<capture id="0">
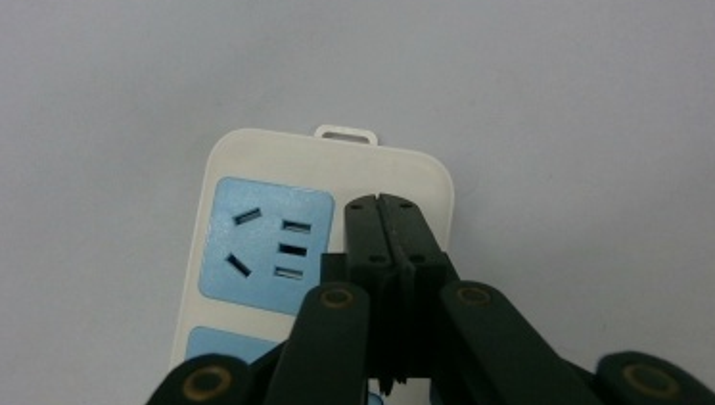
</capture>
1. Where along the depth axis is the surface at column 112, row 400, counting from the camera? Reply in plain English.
Around 14.6 cm.
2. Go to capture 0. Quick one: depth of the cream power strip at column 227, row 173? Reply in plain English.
Roughly 11.7 cm from the viewpoint.
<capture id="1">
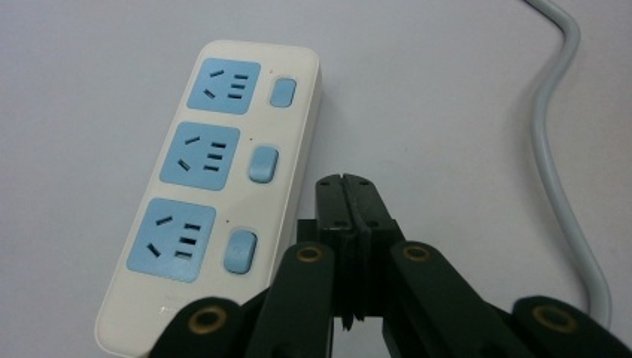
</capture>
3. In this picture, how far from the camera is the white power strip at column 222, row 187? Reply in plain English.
Depth: 15.3 cm.
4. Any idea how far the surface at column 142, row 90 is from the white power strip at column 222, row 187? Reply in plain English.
Approximately 11.5 cm.
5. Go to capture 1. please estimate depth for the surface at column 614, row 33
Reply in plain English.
Its depth is about 21.0 cm.
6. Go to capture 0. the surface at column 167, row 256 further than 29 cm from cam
Nope.
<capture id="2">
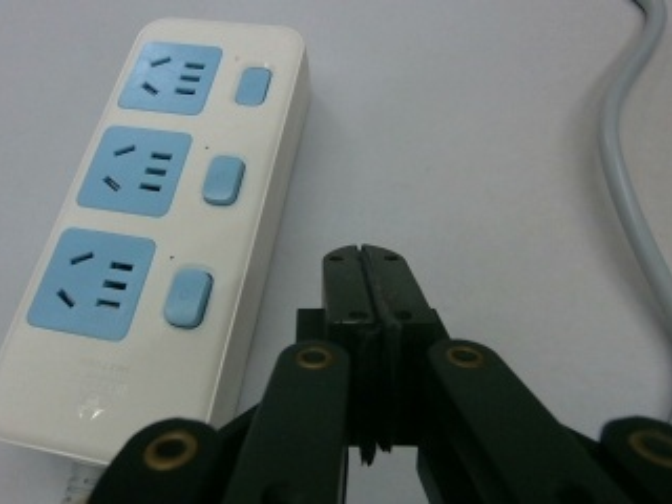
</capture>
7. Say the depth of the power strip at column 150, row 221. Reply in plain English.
The power strip at column 150, row 221 sits about 15.0 cm away.
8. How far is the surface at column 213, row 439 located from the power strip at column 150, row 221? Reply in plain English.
~11.0 cm
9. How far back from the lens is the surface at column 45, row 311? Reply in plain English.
I'd estimate 14.0 cm.
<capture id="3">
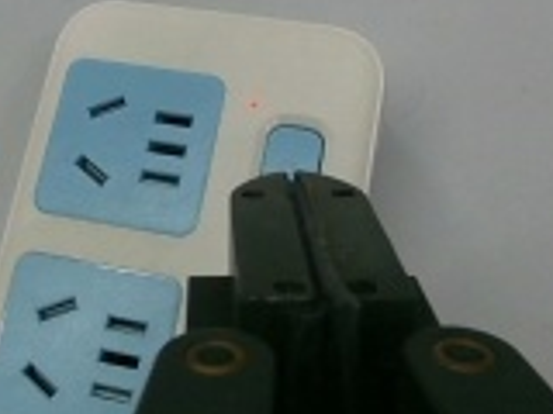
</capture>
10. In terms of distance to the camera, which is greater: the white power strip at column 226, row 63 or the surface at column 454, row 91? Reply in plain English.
The surface at column 454, row 91, it's more distant.
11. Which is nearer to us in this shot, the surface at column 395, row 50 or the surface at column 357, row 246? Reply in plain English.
Pretty sure it's the surface at column 357, row 246.
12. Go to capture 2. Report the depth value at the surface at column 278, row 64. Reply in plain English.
Around 17.5 cm.
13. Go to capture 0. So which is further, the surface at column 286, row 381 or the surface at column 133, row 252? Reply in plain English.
The surface at column 133, row 252 is more distant.
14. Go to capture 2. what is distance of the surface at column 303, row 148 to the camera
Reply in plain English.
That's 19.5 cm.
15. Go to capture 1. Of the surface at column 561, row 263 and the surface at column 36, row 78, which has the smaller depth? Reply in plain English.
the surface at column 561, row 263
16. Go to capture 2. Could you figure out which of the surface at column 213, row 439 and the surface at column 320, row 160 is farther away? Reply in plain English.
It would be the surface at column 320, row 160.
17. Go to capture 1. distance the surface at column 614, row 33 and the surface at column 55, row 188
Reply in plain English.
They're about 36.7 cm apart.
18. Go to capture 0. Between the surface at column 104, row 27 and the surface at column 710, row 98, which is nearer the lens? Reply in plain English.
The surface at column 710, row 98, it seems.
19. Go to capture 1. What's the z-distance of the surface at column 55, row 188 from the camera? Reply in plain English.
Maybe 19.3 cm.
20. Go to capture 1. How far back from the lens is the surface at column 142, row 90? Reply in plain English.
Somewhere near 21.6 cm.
